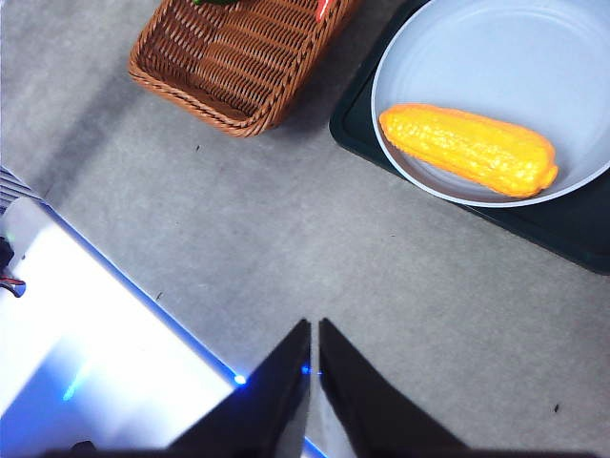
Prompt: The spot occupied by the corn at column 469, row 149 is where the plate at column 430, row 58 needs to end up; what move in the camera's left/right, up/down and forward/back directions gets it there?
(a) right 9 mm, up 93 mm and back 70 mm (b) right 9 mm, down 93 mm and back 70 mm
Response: (b)

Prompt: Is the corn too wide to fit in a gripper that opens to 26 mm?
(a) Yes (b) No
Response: (a)

